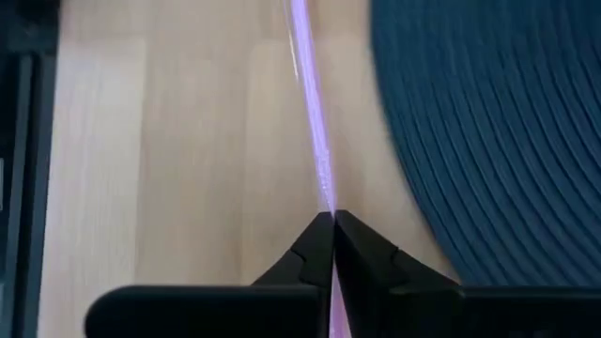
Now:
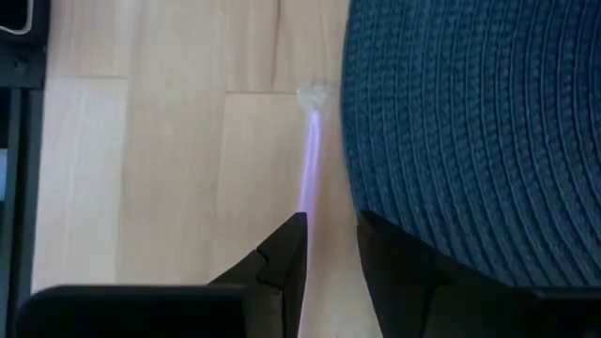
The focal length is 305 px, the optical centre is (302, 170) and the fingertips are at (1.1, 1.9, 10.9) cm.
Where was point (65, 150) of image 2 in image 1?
[79, 117]
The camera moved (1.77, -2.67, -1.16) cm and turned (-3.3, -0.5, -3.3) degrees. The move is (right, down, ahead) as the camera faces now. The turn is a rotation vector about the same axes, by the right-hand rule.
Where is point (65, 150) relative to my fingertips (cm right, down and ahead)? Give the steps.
Match in image 1: (79, 117)
Lens distortion: small
With the camera's turn undone = (79, 117) rotated by (3.3, 0.5, 3.3) degrees = (84, 86)
Disparity in y = 86 - 150 = -64 px
Pixels from centre = 86 - 170 = -84 px
Depth = (focal length * move down - pixels from centre * move ahead) / disparity = (305 * (-2.67) - (-84) * (-1.16)) / (-64) = (-814.35 - 97.44) / (-64) = -911.79 / (-64) = 14.2 cm
Right of the camera: about -11.2 cm
Down from the camera: about -1.0 cm
Offset = (right, down, depth) - fingertips = (-11.2, -1.0, 14.2) - (1.1, 1.9, 10.9) = (-12.3, -2.9, 3.3) cm
Between the fingers? no
